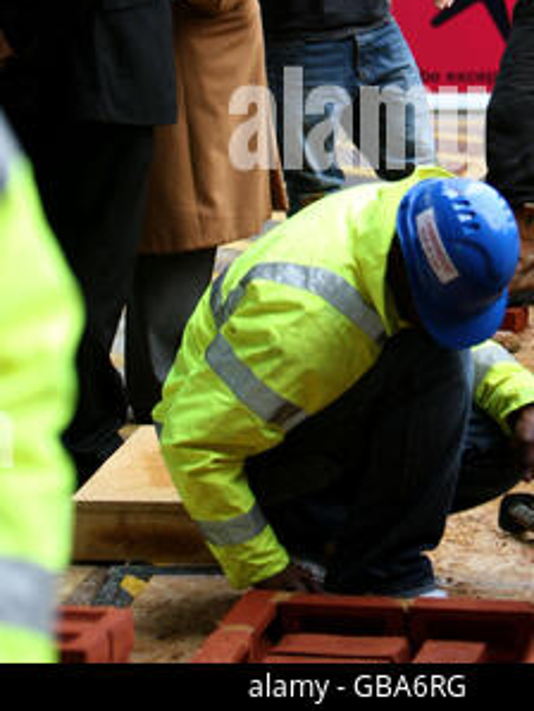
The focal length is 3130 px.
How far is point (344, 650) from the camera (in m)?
5.571
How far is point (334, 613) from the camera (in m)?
5.853
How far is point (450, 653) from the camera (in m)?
5.447
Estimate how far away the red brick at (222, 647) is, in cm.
542.9
